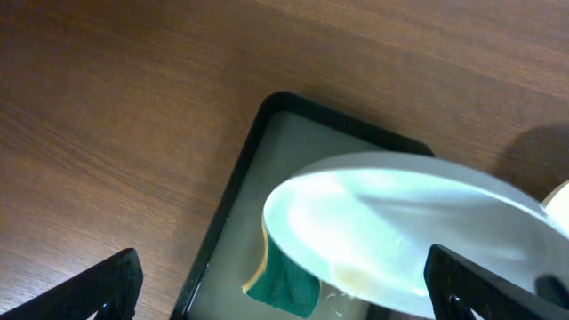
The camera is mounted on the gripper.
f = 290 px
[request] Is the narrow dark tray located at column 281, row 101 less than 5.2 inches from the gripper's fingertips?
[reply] no
